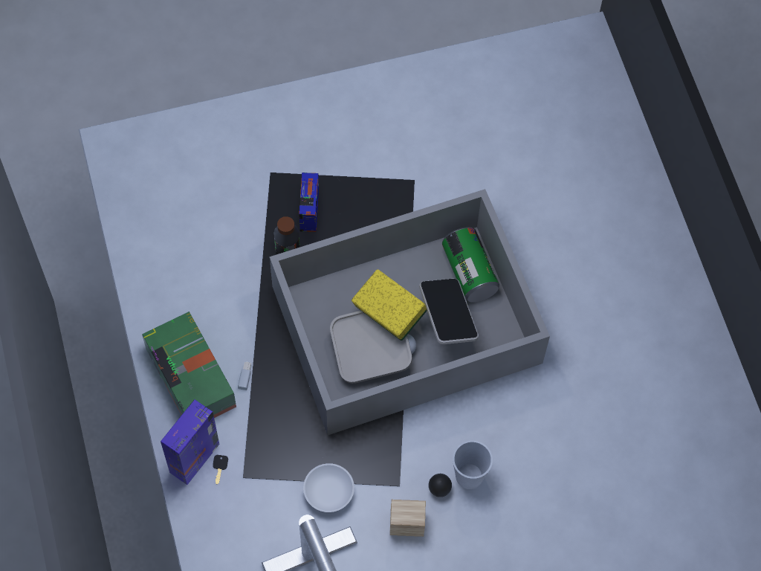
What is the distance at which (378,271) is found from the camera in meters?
2.960

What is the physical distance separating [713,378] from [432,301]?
513 mm

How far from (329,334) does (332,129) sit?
42.0cm

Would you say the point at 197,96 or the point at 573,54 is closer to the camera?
the point at 573,54

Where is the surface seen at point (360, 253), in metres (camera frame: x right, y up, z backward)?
(-0.036, 0.056, -3.024)

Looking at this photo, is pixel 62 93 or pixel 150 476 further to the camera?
pixel 62 93

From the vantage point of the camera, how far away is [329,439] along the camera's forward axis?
115.09 inches

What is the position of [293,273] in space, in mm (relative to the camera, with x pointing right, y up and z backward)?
(-154, 20, -3000)

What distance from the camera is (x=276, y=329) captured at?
3.009 meters

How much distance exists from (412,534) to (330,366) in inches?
13.20

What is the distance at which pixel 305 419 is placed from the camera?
293.8cm

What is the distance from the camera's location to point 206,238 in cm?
308.7

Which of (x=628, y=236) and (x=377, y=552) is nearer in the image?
(x=377, y=552)

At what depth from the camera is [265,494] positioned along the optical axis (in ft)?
9.455

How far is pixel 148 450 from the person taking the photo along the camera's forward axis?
143.77 inches

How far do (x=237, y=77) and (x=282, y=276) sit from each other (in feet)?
4.077

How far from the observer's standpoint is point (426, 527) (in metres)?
2.862
